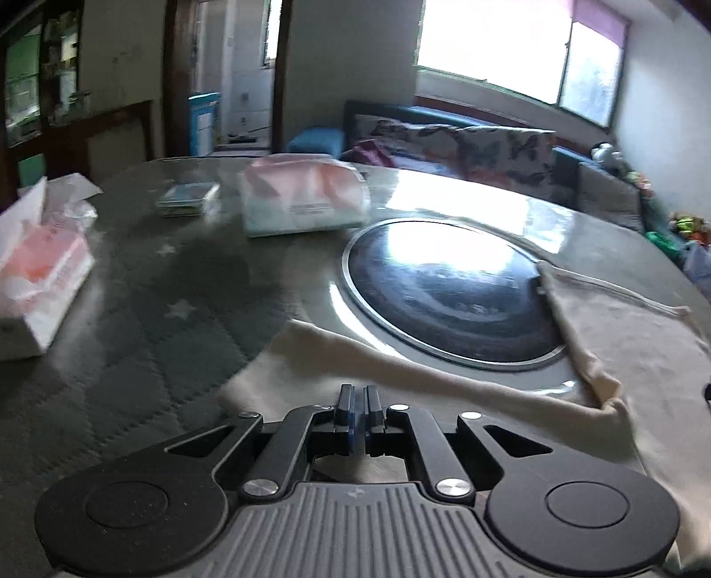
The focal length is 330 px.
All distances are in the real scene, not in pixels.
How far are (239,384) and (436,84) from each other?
8.947 feet

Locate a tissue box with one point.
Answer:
(40, 284)

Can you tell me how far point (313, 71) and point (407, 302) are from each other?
6.345 ft

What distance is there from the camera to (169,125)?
1.705 meters

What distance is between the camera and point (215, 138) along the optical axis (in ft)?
10.273

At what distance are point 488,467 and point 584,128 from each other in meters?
3.375

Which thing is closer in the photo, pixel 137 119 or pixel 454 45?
pixel 137 119

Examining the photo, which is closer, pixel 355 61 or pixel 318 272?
pixel 318 272

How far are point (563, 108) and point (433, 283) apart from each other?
3133 millimetres

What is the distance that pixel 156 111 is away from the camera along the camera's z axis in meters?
1.596

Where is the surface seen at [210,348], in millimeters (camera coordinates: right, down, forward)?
(-97, 23, 205)

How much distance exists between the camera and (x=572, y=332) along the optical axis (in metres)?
0.245

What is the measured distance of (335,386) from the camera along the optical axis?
0.609 feet

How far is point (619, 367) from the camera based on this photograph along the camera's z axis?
0.735 ft

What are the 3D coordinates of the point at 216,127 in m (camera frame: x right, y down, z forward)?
(-1.643, -2.174, 3.186)

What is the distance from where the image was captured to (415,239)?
0.358 m

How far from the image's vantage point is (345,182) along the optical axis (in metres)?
0.315

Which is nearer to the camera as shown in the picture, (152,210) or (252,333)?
(252,333)
